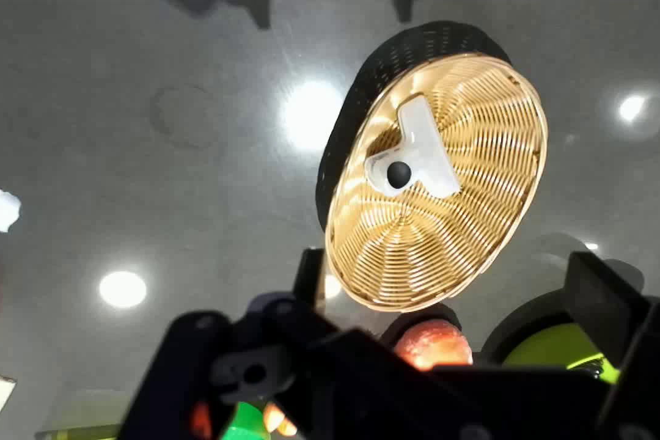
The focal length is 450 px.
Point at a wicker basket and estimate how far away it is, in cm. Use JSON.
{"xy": [415, 242], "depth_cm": 44.1}
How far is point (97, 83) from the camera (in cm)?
33.3
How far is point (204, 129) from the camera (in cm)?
36.1
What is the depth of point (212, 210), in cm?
39.3
